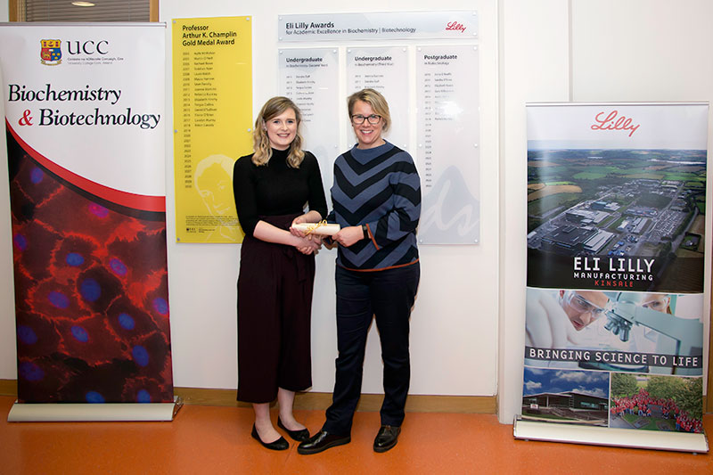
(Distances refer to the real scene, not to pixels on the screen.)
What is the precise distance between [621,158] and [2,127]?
3.47 m

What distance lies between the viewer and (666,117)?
240 centimetres

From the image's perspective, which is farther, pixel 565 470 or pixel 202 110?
pixel 202 110

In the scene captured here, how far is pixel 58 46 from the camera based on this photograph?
2707mm

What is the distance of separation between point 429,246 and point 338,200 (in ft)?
2.19

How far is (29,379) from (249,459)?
1.44 metres

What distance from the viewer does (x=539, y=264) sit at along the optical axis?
249 cm

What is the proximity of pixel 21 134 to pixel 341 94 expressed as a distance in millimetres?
1800

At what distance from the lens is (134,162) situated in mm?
2734

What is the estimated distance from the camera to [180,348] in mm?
2932

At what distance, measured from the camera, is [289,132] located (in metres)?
2.41

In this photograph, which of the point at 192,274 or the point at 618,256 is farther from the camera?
the point at 192,274

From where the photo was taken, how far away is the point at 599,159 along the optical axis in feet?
8.04

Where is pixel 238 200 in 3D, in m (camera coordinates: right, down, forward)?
(-0.57, -0.18, 2.38)

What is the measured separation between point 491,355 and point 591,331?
558 mm

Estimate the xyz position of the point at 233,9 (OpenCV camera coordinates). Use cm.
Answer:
(-69, -129, 276)

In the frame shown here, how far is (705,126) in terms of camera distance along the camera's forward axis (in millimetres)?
2402

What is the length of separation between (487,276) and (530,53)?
121 cm

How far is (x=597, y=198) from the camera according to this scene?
8.07 feet

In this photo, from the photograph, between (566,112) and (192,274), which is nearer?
(566,112)

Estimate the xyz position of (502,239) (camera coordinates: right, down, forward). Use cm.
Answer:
(80, 1, 268)
